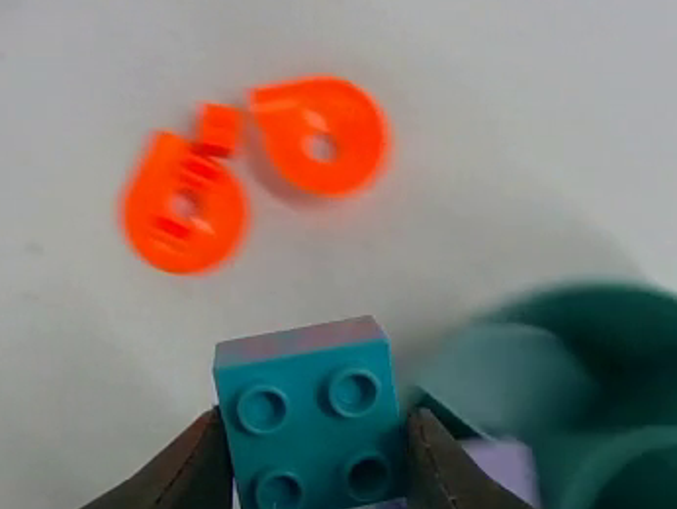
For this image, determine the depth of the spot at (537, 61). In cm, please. It's 34.5 centimeters away.
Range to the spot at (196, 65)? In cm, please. Roughly 31.1 centimeters.
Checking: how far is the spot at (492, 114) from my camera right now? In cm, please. The camera is 33.4 centimeters from the spot at (492, 114).
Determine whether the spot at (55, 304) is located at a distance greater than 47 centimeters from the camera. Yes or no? No
